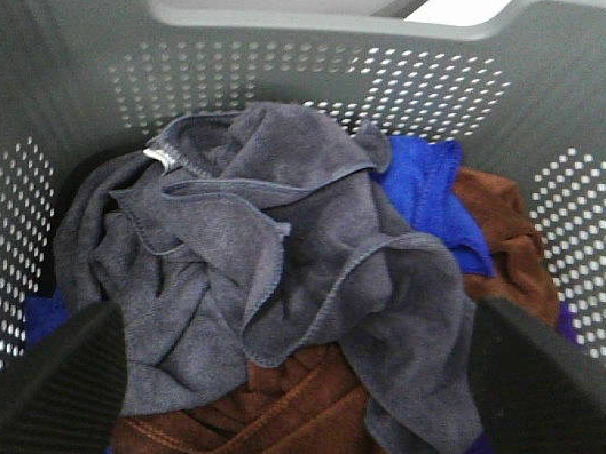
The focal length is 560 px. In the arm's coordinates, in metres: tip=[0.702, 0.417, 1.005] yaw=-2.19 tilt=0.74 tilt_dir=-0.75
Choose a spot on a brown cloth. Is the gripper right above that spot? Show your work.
Brown cloth: at (277, 424)
Spot straight below the gripper: (243, 382)
Offset right in the picture ≈ 0.019 m
Offset up in the picture ≈ -0.021 m
Picture right, in the arm's axes = (cos(yaw), sin(yaw)) = (cos(-2.19), sin(-2.19)) = (-0.580, -0.814)
Picture up, in the arm's axes = (-sin(yaw), cos(yaw)) = (0.814, -0.580)
Move = offset right · picture right + offset up · picture up = 0.019 · (-0.580, -0.814) + (-0.021) · (0.814, -0.580) = (-0.028, -0.003) m
New position = tip + move = (0.702, 0.417) + (-0.028, -0.003) = (0.674, 0.414) m
Length of the move = √((-0.028)² + (-0.003)²) = 0.028 m
Lined up (within 0.02 m)? 0.028 ≥ 0.02, so no
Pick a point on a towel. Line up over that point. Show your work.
Towel: at (277, 275)
Spot straight below the gripper: (243, 382)
Offset right in the picture ≈ 0.012 m
Offset up in the picture ≈ 0.048 m
Picture right, in the arm's axes = (cos(yaw), sin(yaw)) = (cos(-2.19), sin(-2.19)) = (-0.580, -0.814)
Picture up, in the arm's axes = (-sin(yaw), cos(yaw)) = (0.814, -0.580)
Move = offset right · picture right + offset up · picture up = 0.012 · (-0.580, -0.814) + 0.048 · (0.814, -0.580) = (0.032, -0.038) m
New position = tip + move = (0.702, 0.417) + (0.032, -0.038) = (0.734, 0.379) m
Length of the move = √(0.032² + (-0.038)²) = 0.050 m
Lined up already (within 0.02 m)? 0.050 ≥ 0.02, so no
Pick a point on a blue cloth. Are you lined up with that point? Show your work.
Blue cloth: at (425, 188)
Spot straight below the gripper: (243, 382)
Offset right in the picture ≈ 0.117 m
Offset up in the picture ≈ 0.125 m
Picture right, in the arm's axes = (cos(yaw), sin(yaw)) = (cos(-2.19), sin(-2.19)) = (-0.580, -0.814)
Picture up, in the arm's axes = (-sin(yaw), cos(yaw)) = (0.814, -0.580)
Move = offset right · picture right + offset up · picture up = 0.117 · (-0.580, -0.814) + 0.125 · (0.814, -0.580) = (0.034, -0.168) m
New position = tip + move = (0.702, 0.417) + (0.034, -0.168) = (0.736, 0.249) m
Length of the move = √(0.034² + (-0.168)²) = 0.171 m
Lined up (within 0.02 m)? 0.171 ≥ 0.02, so no
